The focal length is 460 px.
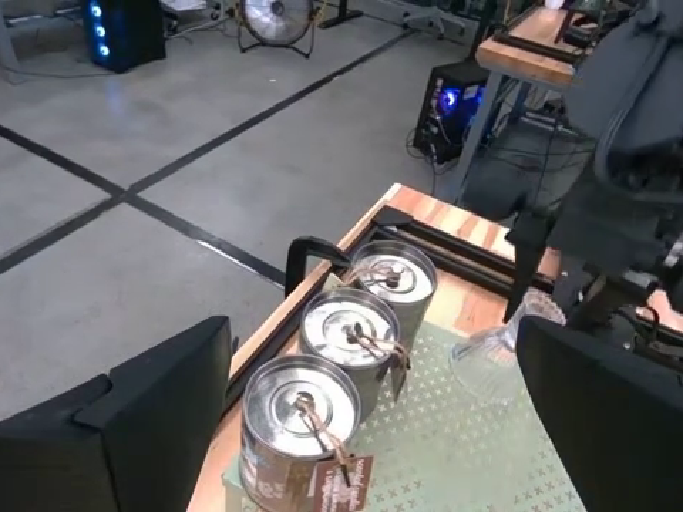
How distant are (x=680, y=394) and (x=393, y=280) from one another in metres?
0.35

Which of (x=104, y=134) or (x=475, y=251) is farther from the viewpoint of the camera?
(x=104, y=134)

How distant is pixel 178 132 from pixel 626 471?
2939 mm

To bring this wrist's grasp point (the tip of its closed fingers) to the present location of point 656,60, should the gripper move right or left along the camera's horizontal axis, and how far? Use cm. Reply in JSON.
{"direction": "right", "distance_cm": 16.2}

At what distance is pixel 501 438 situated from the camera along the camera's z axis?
0.40 m

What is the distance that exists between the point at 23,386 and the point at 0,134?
1723 mm

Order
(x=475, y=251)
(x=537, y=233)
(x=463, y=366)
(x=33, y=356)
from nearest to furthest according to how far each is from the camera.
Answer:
(x=537, y=233) < (x=463, y=366) < (x=475, y=251) < (x=33, y=356)

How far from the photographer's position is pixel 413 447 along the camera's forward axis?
1.238 ft

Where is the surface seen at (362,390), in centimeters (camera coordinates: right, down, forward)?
(1.5, 10.2, 34.8)

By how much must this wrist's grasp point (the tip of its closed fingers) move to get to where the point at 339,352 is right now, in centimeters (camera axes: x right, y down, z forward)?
(-1.1, 5.0, 22.8)

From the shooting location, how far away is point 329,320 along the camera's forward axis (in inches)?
14.19

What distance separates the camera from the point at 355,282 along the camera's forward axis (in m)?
0.40

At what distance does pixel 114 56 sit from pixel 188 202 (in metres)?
1.80

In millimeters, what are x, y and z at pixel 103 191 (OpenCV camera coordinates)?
(-1144, -310, 2190)

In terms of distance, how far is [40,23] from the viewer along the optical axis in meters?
3.22

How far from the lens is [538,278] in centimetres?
78.0

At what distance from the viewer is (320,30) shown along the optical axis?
4.68 meters

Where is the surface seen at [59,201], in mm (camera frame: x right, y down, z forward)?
(-1297, -251, 2087)

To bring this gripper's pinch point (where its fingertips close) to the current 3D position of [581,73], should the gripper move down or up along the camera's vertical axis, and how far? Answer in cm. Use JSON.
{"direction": "up", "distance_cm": 12.8}

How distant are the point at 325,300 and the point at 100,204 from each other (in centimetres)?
207.1

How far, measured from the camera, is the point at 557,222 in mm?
318

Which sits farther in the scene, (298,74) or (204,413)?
(298,74)

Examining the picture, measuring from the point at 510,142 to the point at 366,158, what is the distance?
2.821 feet

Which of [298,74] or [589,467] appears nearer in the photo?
[589,467]

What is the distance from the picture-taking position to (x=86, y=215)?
2.04 m

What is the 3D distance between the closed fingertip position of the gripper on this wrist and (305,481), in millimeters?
227

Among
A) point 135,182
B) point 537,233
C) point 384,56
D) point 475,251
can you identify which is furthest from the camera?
point 384,56
